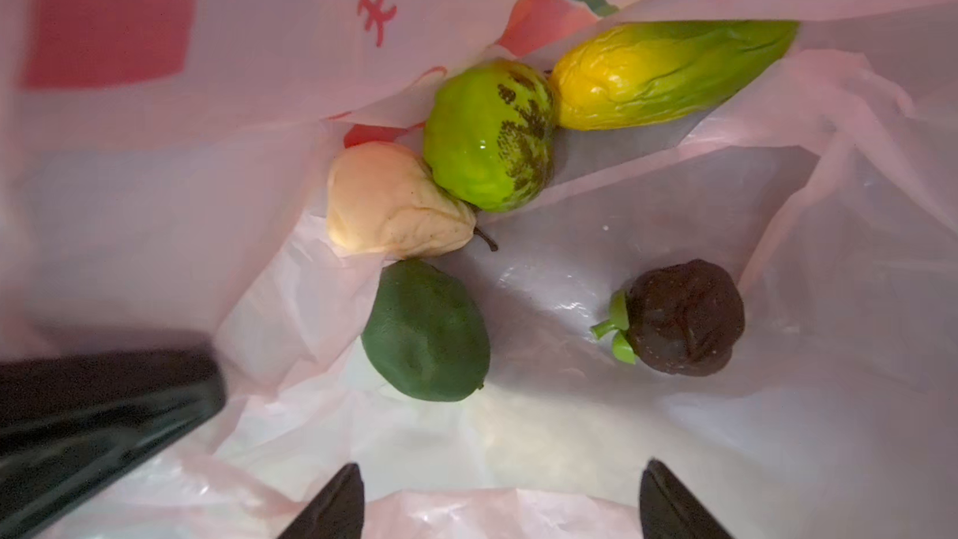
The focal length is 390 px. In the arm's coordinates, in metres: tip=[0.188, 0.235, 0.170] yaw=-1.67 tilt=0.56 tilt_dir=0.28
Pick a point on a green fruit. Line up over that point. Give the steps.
Green fruit: at (424, 336)
Spot straight below the gripper: (548, 361)
Error right in the picture ≈ -0.058 m
Error up in the picture ≈ 0.021 m
Picture right, in the arm's axes = (cos(yaw), sin(yaw)) = (cos(-1.67), sin(-1.67)) = (-0.099, -0.995)
Picture up, in the arm's axes = (-sin(yaw), cos(yaw)) = (0.995, -0.099)
Move = error right × picture right + error up × picture up = -0.058 × (-0.099, -0.995) + 0.021 × (0.995, -0.099) = (0.027, 0.056) m
New position = tip + move = (0.188, 0.235) + (0.027, 0.056) = (0.215, 0.291) m
Length of the move = √(0.027² + 0.056²) = 0.062 m
Lined up before moving (within 0.02 m)? 0.062 ≥ 0.02, so no
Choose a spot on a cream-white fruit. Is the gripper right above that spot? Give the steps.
Cream-white fruit: at (390, 211)
Spot straight below the gripper: (548, 361)
Error right in the picture ≈ -0.080 m
Error up in the picture ≈ 0.084 m
Picture right, in the arm's axes = (cos(yaw), sin(yaw)) = (cos(-1.67), sin(-1.67)) = (-0.099, -0.995)
Picture up, in the arm's axes = (-sin(yaw), cos(yaw)) = (0.995, -0.099)
Move = error right × picture right + error up × picture up = -0.080 × (-0.099, -0.995) + 0.084 × (0.995, -0.099) = (0.091, 0.071) m
New position = tip + move = (0.188, 0.235) + (0.091, 0.071) = (0.279, 0.306) m
Length of the move = √(0.091² + 0.071²) = 0.115 m
Lined up (within 0.02 m)? 0.115 ≥ 0.02, so no
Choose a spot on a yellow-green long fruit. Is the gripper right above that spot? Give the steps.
Yellow-green long fruit: at (643, 74)
Spot straight below the gripper: (548, 361)
Error right in the picture ≈ 0.054 m
Error up in the picture ≈ 0.146 m
Picture right, in the arm's axes = (cos(yaw), sin(yaw)) = (cos(-1.67), sin(-1.67)) = (-0.099, -0.995)
Picture up, in the arm's axes = (-sin(yaw), cos(yaw)) = (0.995, -0.099)
Move = error right × picture right + error up × picture up = 0.054 × (-0.099, -0.995) + 0.146 × (0.995, -0.099) = (0.140, -0.068) m
New position = tip + move = (0.188, 0.235) + (0.140, -0.068) = (0.328, 0.167) m
Length of the move = √(0.140² + (-0.068)²) = 0.156 m
Lined up (within 0.02 m)? 0.156 ≥ 0.02, so no
